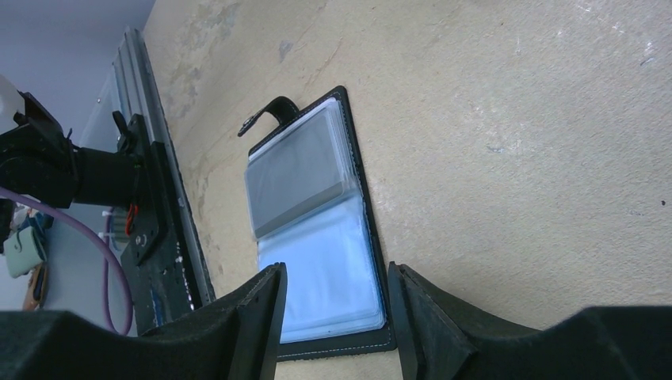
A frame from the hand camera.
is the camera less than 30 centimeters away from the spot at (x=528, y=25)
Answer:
yes
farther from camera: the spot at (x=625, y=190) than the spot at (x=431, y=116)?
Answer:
no
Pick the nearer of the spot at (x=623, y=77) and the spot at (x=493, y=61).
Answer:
the spot at (x=623, y=77)
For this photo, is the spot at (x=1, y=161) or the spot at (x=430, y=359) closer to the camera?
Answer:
the spot at (x=430, y=359)
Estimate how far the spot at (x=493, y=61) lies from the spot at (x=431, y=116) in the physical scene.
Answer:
approximately 3.8 centimeters
